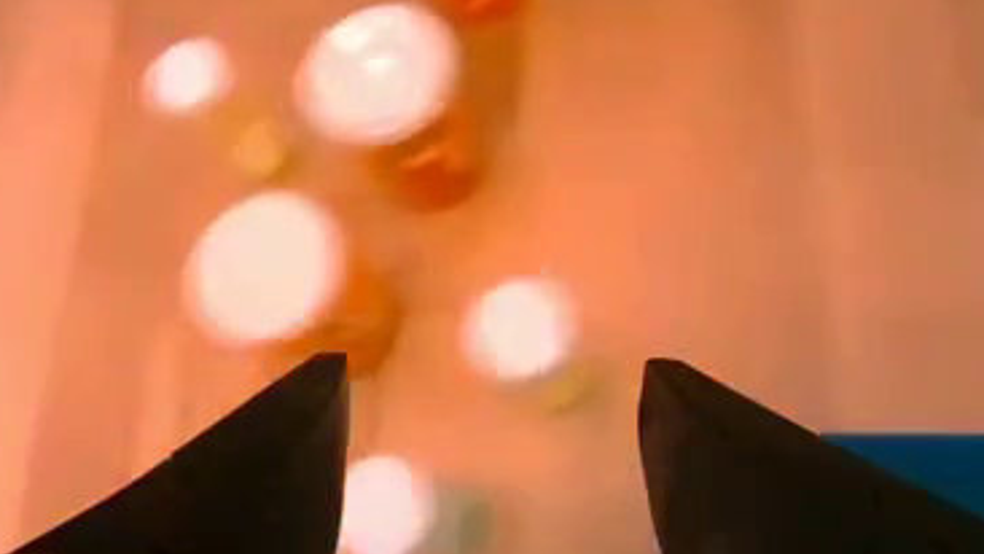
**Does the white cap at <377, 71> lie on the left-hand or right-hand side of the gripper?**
left

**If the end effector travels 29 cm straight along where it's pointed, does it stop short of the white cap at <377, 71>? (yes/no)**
No

